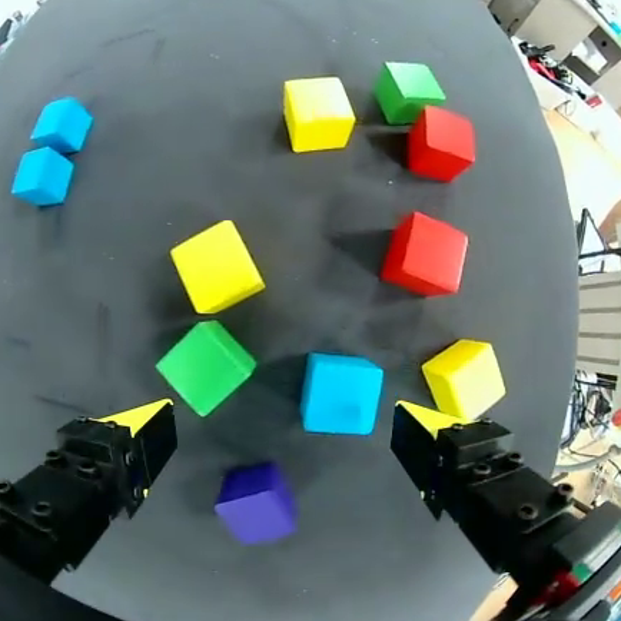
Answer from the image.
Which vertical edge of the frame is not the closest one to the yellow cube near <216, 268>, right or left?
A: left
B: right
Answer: B: right
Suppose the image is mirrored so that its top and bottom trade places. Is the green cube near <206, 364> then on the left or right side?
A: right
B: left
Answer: B: left
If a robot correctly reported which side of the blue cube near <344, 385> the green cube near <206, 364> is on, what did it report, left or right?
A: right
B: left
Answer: B: left
